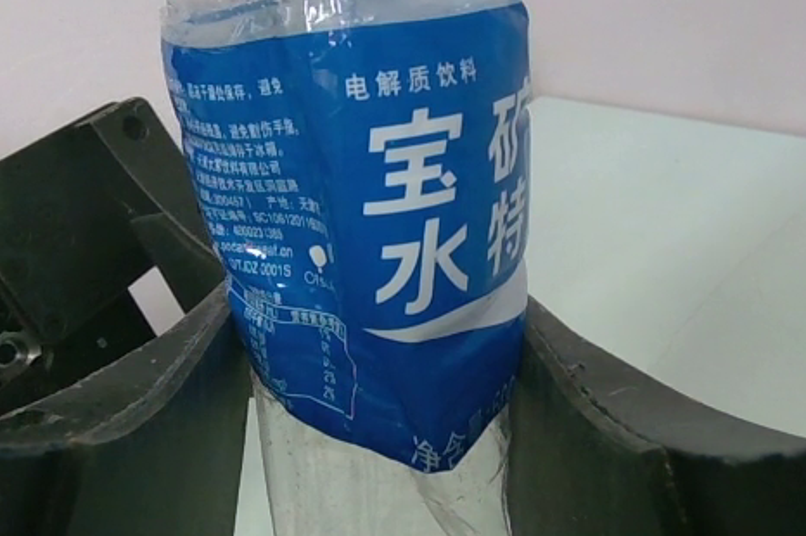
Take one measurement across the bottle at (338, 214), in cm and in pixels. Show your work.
Actual size: about 5.0 cm
Edge pixels: (204, 217), (527, 211)
Apparent size = sqrt((527 - 204)^2 + (217 - 211)^2) = 323 px
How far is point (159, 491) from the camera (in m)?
0.081
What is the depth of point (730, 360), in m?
0.474
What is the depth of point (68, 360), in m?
0.190
